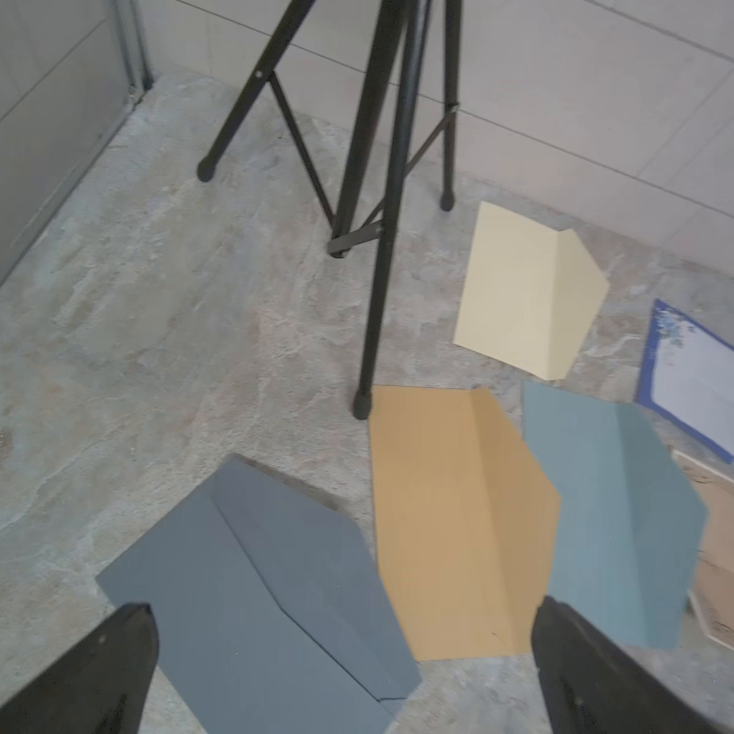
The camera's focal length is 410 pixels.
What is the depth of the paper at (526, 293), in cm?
48.5
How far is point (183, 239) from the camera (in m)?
0.416
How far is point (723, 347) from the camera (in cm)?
51.0
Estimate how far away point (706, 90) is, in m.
0.438
